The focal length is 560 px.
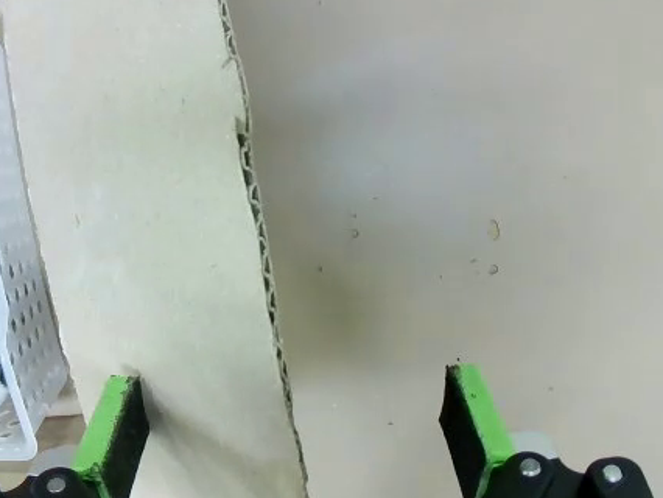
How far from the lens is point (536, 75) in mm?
286

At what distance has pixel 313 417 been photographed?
307 millimetres

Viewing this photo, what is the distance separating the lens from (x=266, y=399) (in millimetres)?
117

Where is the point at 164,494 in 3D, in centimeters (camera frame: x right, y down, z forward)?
(-4.7, 7.3, 15.0)

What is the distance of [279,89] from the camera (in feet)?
0.907

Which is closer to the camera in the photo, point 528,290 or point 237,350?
point 237,350

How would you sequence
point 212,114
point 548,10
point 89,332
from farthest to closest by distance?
1. point 548,10
2. point 89,332
3. point 212,114

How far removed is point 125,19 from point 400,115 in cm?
19.3

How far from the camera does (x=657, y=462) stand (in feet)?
1.122

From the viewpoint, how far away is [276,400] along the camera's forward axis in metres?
0.117

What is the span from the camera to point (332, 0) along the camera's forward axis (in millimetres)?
271

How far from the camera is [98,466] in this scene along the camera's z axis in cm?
10.4

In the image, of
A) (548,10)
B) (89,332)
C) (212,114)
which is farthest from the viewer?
(548,10)

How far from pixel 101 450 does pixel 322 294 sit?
19.4cm

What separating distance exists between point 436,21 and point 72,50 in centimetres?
20.6

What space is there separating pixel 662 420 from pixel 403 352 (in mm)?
204

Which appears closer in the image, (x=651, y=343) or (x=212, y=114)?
(x=212, y=114)

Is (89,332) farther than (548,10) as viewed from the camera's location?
No

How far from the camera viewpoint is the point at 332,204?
11.38 inches

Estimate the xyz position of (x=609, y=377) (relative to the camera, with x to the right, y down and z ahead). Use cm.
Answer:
(17.8, 8.2, 32.3)

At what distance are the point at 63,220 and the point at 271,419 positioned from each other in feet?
0.266

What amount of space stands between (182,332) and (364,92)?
0.192 m

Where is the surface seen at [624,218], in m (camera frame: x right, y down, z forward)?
(0.176, -0.016, 0.306)
